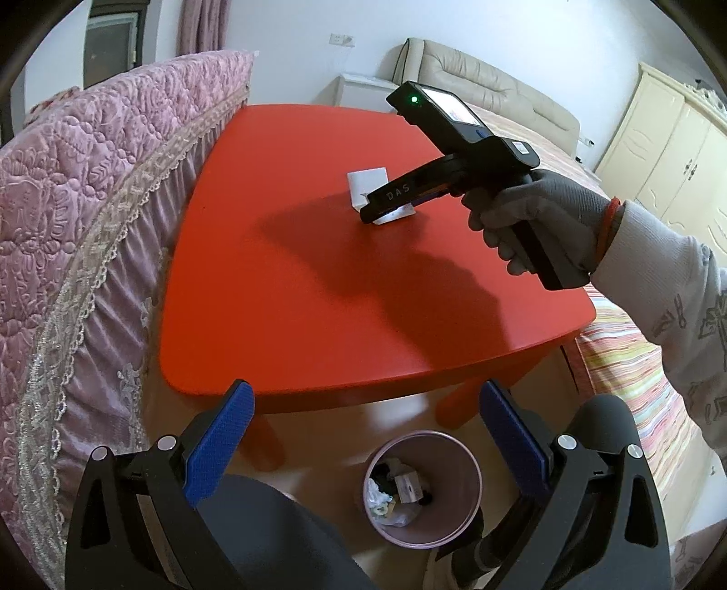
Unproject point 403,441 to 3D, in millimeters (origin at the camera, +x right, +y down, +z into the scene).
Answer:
(65, 234, 448)

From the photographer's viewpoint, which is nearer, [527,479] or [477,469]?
[527,479]

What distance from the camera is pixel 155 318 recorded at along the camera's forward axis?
25.4cm

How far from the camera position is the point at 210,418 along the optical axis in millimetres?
79

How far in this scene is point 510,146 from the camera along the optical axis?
148 mm

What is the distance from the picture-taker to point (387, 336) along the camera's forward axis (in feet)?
0.699

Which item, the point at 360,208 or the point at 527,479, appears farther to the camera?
the point at 360,208

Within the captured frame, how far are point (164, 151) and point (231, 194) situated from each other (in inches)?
4.44

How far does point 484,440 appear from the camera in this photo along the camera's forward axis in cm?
64.9

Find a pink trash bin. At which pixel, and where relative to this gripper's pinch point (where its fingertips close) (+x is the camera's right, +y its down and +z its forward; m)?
(475, 476), offset (0.190, 0.260, 0.266)

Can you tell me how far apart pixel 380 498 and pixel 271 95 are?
216.4 centimetres

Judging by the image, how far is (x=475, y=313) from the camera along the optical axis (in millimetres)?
249

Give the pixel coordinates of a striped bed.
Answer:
[636, 386]

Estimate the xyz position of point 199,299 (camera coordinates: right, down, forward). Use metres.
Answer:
(-0.133, -0.007, 0.194)

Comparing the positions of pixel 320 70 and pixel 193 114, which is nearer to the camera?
pixel 193 114

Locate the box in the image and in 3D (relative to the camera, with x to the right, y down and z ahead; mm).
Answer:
(369, 181), at (3, -149, 307)

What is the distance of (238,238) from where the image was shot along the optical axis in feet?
0.795

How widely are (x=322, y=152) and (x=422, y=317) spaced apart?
327mm

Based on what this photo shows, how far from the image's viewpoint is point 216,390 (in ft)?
0.518

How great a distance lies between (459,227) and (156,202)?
38.2 cm
